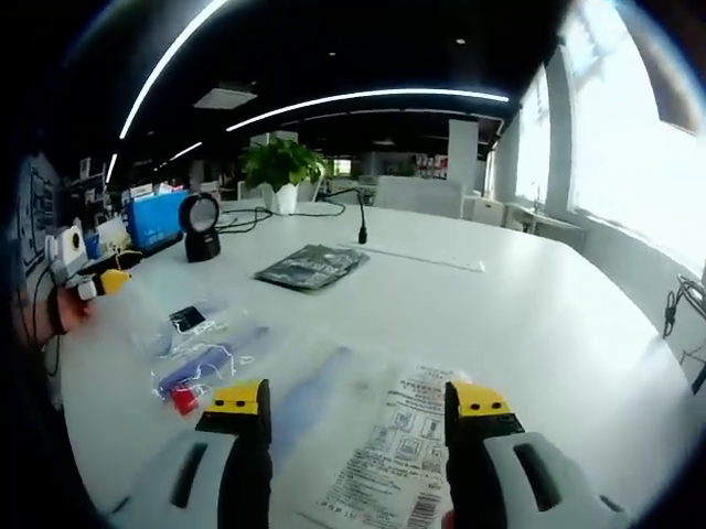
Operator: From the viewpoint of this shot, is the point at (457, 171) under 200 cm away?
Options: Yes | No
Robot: No
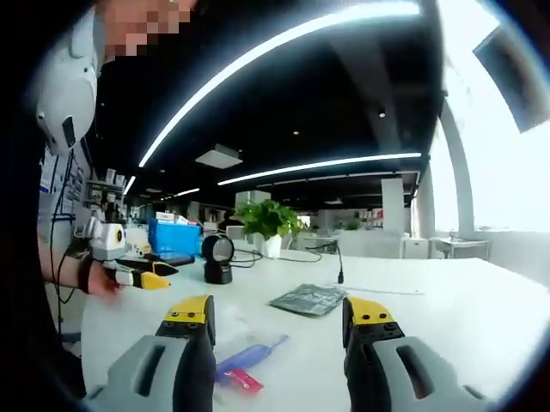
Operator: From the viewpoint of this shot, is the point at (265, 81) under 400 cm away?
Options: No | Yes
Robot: Yes
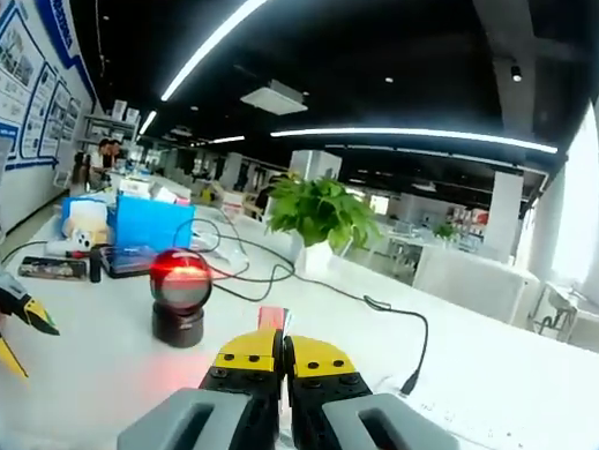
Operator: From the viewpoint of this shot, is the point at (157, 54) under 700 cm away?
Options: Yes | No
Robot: Yes
